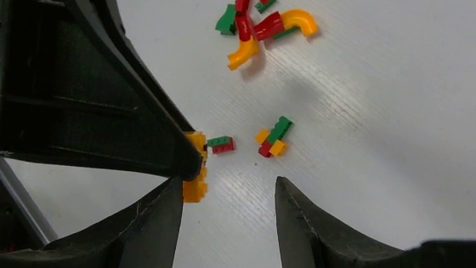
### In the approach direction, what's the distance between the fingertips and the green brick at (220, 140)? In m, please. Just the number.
0.16

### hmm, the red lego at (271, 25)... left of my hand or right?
right

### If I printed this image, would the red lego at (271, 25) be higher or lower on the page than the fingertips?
higher

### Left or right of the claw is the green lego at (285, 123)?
right

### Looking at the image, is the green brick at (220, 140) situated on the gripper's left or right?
left

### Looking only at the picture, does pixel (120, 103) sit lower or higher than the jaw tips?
higher

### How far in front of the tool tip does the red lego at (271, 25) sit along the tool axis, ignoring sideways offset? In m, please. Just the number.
0.24

